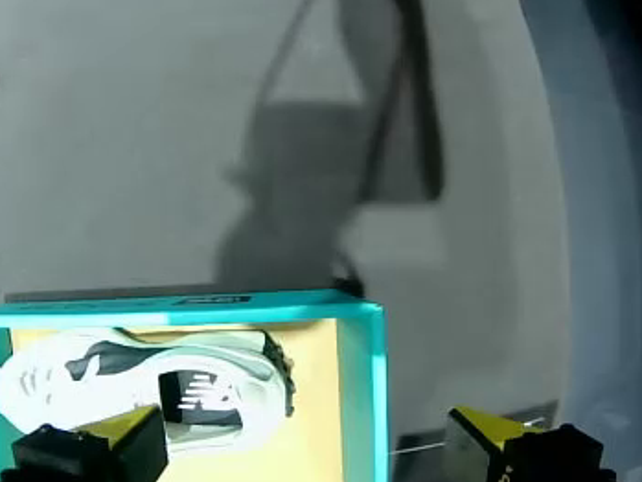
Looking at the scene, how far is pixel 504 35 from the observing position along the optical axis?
16.24 inches

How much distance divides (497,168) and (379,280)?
0.185 meters

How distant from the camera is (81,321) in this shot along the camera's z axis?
205 mm

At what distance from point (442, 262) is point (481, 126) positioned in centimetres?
16.2

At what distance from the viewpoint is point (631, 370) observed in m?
1.167

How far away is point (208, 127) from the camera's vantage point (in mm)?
362

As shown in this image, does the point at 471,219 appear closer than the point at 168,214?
No

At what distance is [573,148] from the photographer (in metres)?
1.203

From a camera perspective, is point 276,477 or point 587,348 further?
point 587,348

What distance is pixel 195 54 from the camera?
0.366 meters

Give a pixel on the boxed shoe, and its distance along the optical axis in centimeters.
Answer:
[135,385], 24.4 centimeters

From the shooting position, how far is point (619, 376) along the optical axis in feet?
3.797

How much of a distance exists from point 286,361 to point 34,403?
0.244 metres

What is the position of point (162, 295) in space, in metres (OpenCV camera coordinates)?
(-0.150, 0.049, 0.345)

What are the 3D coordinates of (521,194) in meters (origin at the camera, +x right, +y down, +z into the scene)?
(0.225, -0.056, 0.397)

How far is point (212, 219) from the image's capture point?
0.356m

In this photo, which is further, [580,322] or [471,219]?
[580,322]

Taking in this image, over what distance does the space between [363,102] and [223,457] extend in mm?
384
